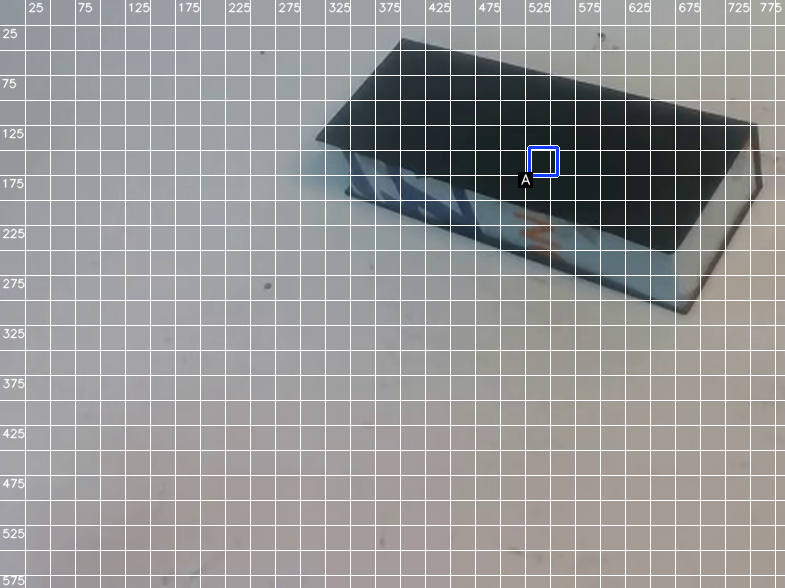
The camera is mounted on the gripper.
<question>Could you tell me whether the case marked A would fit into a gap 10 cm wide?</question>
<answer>Yep</answer>
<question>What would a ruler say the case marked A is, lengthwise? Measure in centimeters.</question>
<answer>~18.0 cm</answer>
